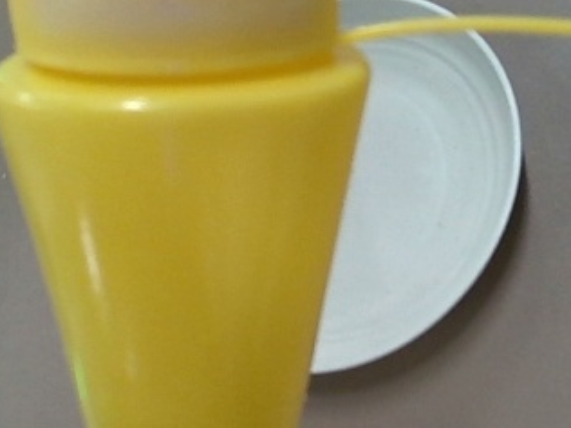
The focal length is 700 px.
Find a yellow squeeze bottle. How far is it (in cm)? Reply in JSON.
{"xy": [177, 102], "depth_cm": 6.5}
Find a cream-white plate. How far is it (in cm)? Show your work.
Position in the image: (438, 150)
Edge pixels: (404, 344), (452, 33)
Size in pixels = √((452 - 404)² + (344 - 33)²) = 315 px
True size ≈ 15.1 cm
Depth = focal length · true size / size in pixels = 700 · 15.1 / 315 = 33.6 cm
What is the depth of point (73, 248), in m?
0.072
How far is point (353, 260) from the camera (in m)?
0.344
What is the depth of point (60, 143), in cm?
6.7
